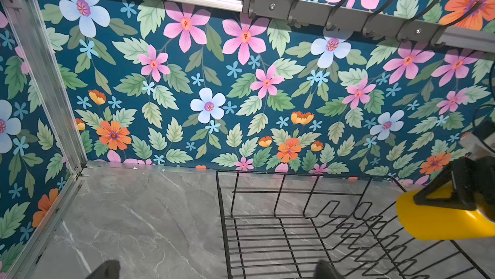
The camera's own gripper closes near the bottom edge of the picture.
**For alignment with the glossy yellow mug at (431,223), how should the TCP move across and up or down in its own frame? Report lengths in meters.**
Right by 0.341 m; down by 0.149 m.

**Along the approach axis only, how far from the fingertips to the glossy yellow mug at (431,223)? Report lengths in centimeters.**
About 18.0 cm.

